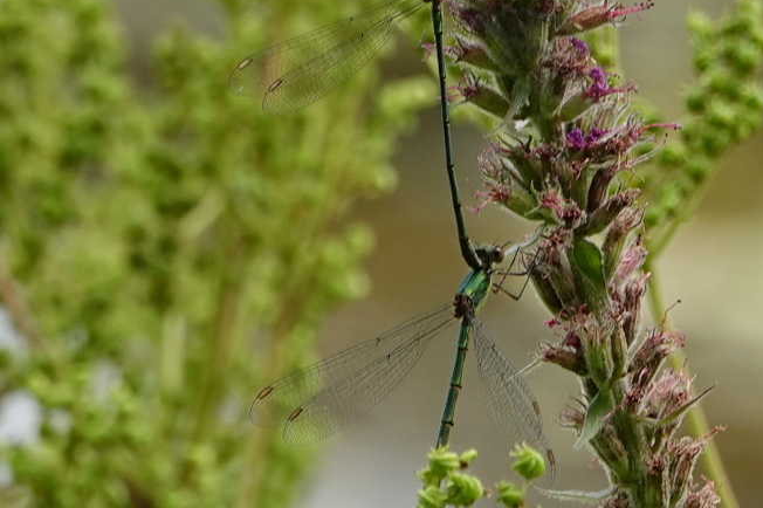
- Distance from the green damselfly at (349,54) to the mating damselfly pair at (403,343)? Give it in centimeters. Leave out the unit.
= 3.7
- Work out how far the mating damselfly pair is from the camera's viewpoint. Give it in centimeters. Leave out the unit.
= 22.5
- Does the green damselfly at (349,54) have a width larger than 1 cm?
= Yes
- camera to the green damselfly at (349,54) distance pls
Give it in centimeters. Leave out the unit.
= 22.1
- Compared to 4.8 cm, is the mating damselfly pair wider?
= No
